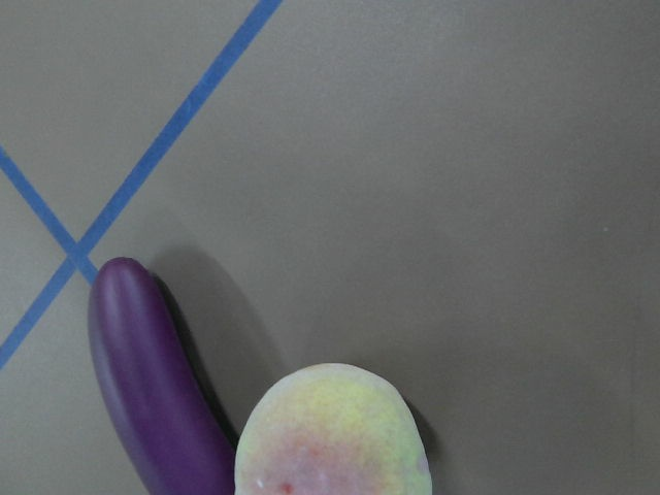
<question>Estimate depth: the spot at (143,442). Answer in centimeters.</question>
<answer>21.4 centimeters</answer>
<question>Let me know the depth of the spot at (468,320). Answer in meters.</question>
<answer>0.200 meters</answer>
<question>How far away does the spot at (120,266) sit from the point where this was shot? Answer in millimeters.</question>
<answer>232 millimeters</answer>
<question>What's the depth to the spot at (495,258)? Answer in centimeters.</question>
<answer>19.6 centimeters</answer>
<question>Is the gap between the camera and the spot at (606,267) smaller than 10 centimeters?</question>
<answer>no</answer>
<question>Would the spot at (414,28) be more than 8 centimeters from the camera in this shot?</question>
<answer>yes</answer>
